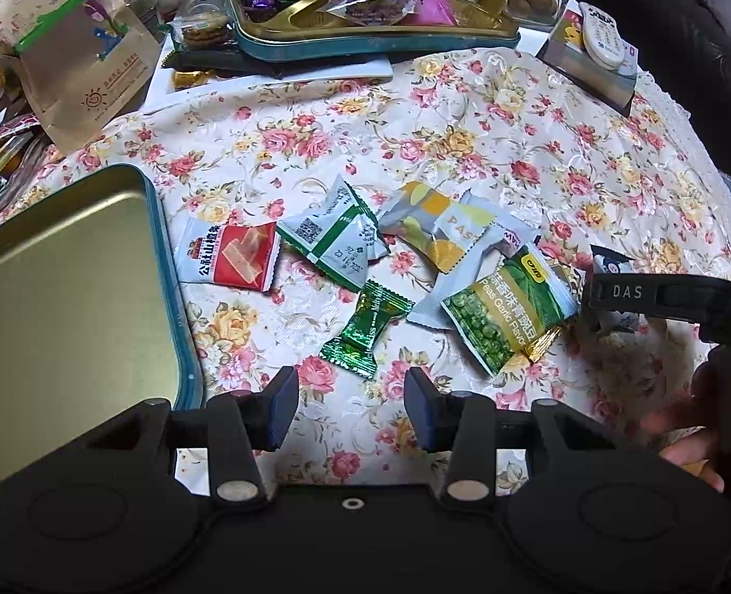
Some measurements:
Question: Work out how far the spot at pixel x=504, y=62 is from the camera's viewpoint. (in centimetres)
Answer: It's roughly 30.6 centimetres from the lens.

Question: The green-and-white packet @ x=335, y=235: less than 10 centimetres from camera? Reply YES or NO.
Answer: NO.

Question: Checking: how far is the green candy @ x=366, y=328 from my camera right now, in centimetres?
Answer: 21.7 centimetres, roughly.

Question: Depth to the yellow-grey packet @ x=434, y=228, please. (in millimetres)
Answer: That's 225 millimetres.

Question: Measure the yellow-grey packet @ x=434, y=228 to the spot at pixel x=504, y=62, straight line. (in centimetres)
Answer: They're about 21.7 centimetres apart.

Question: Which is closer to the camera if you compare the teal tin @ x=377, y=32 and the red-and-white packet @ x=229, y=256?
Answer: The red-and-white packet is closer.

